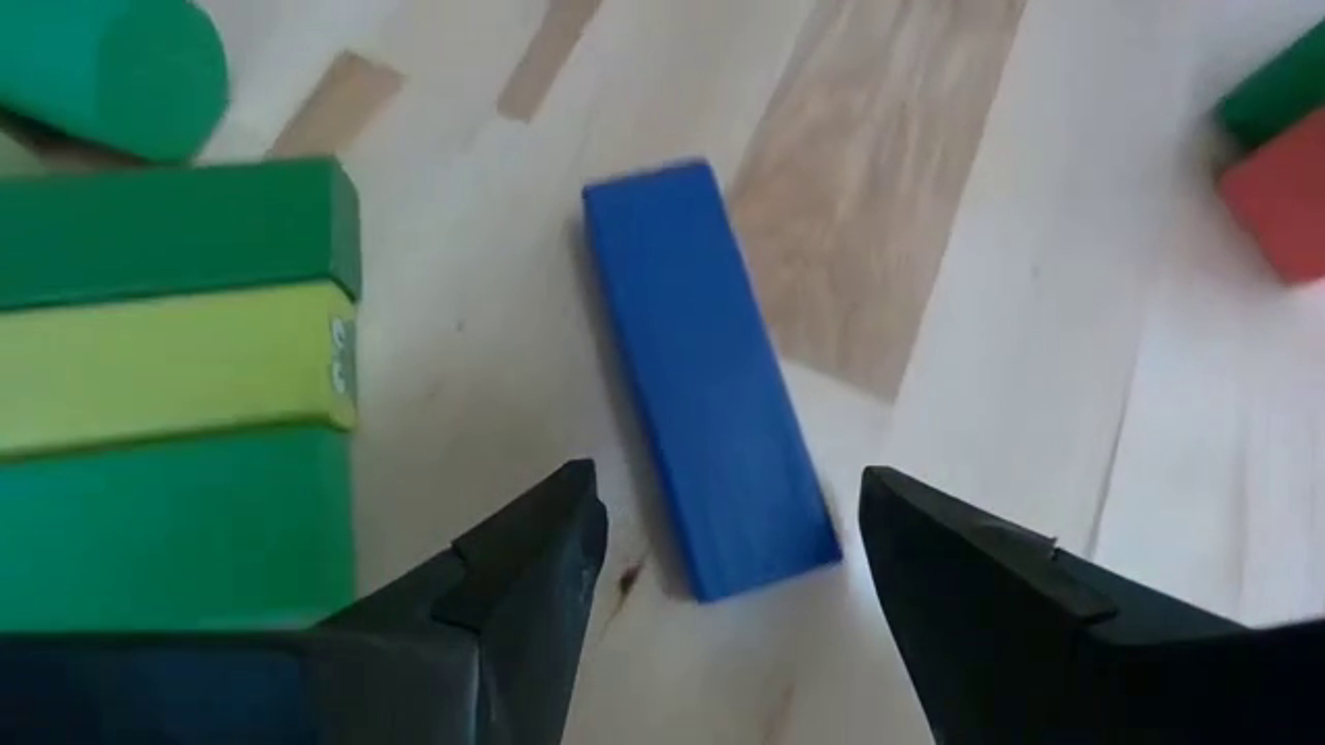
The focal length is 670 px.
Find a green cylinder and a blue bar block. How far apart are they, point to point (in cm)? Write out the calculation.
Green cylinder: at (112, 63), depth ~ 11.0 cm
Blue bar block: at (752, 520), depth ~ 10.6 cm
Offset across the image ~ 12.9 cm
Depth offset = 11.0 - 10.6 = 0.4 cm
Distance = sqrt(offset across the image**2 + depth offset**2) = sqrt(12.9**2 + 0.4**2) = 12.9 cm
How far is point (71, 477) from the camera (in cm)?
10.0
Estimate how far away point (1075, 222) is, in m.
0.144
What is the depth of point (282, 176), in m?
0.118
